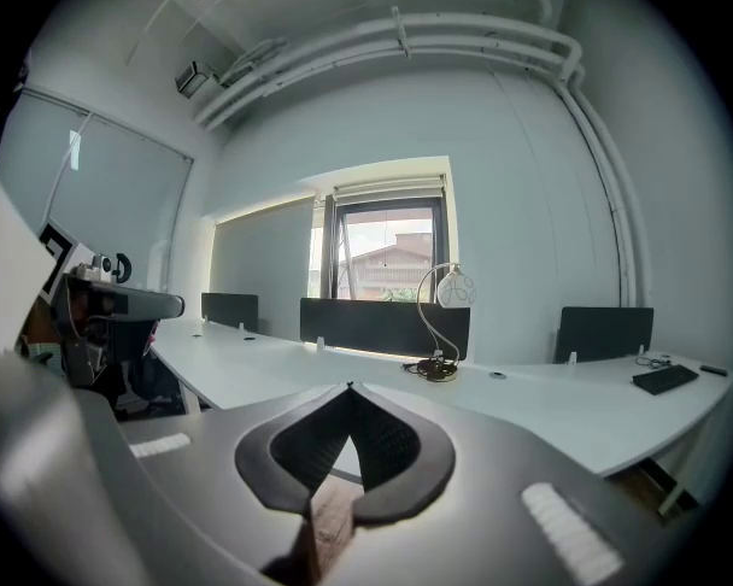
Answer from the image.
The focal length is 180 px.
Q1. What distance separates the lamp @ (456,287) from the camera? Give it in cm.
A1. Approximately 54.8 cm.

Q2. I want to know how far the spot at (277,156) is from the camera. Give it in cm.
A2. Roughly 108.1 cm.

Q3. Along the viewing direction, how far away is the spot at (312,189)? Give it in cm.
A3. Its depth is about 112.9 cm.

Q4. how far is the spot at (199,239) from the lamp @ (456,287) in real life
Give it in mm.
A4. It comes to 2147 mm.

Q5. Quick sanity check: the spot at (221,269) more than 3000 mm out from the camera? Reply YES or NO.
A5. NO

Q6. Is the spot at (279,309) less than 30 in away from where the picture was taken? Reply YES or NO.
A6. NO

